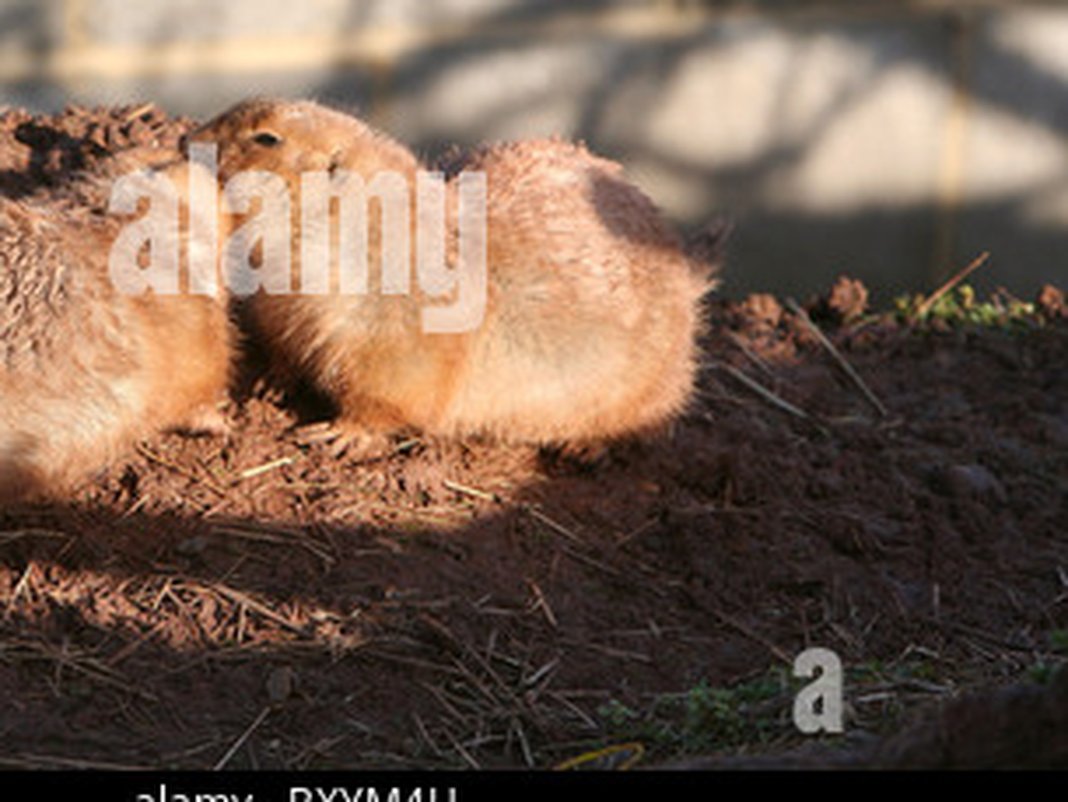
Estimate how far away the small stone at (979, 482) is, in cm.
473.8
